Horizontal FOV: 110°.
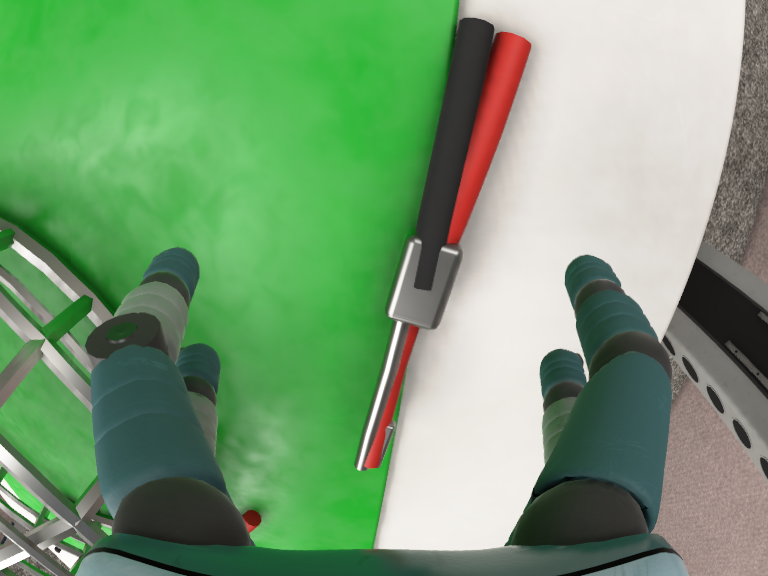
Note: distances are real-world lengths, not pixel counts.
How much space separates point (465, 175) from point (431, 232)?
37 millimetres

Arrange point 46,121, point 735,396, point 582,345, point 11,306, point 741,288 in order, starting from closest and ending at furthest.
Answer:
point 582,345 → point 11,306 → point 46,121 → point 735,396 → point 741,288

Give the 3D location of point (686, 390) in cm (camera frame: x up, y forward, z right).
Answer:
(-44.5, 134.4, 131.3)

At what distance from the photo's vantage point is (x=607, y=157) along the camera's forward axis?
23.0 cm

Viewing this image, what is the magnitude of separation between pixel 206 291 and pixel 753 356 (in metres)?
0.72

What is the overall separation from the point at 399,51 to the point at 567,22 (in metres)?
0.11

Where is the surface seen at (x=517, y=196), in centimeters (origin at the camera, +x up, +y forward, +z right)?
(5.9, 24.4, 8.7)

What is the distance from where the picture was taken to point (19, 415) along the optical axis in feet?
1.15

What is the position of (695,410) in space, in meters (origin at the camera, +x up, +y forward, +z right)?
(-0.515, 1.264, 1.310)

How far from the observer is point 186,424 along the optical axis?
0.05 metres

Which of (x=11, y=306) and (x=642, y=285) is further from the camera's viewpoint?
(x=642, y=285)

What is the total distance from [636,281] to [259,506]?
442mm

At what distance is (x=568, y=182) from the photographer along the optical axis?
0.784 feet

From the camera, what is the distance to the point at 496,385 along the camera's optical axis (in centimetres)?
31.7

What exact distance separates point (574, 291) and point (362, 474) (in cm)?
31.8

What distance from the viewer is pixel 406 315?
9.15 inches

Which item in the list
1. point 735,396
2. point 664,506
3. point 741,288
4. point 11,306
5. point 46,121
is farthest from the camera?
point 664,506

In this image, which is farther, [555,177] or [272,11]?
[555,177]

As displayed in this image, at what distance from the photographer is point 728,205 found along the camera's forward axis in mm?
1004

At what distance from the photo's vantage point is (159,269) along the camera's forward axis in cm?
10.0

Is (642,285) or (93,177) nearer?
(93,177)

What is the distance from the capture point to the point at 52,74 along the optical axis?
0.608ft

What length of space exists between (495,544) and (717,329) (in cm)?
50.2
